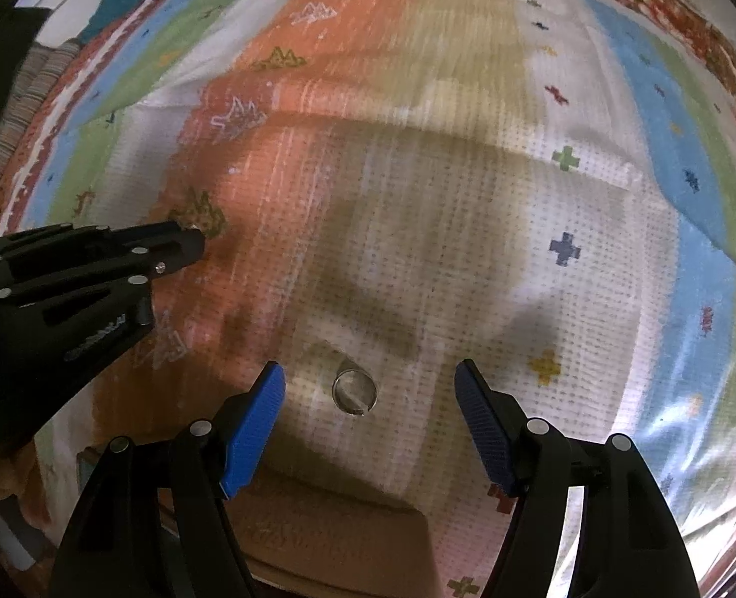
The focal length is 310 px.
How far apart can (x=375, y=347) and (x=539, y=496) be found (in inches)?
3.57

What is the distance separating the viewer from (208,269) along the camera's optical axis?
142mm

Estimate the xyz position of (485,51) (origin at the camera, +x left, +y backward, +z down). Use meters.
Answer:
(-0.079, -0.148, -0.169)

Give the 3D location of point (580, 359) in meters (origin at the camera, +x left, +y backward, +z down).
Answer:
(-0.098, -0.116, 0.029)

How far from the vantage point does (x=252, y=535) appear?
0.072 m

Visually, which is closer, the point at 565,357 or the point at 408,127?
the point at 565,357

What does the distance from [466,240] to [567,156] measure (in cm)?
8.3

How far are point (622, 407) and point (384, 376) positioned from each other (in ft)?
0.415

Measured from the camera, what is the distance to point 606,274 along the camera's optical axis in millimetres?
119

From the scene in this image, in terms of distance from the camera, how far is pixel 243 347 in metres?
0.135

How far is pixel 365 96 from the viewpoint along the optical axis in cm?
14.7

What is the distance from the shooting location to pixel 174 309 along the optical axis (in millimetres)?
137

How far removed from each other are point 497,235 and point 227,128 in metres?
0.165

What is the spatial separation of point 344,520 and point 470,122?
198mm

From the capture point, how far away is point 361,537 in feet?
0.297

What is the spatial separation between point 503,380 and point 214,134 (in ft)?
0.679

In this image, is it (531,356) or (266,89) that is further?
(266,89)

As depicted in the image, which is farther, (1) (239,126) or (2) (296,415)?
(1) (239,126)

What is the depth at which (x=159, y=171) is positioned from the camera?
0.150 metres

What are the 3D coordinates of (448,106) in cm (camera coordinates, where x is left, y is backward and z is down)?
(-4.4, -14.1, -10.6)

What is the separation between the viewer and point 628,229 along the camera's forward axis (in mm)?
119
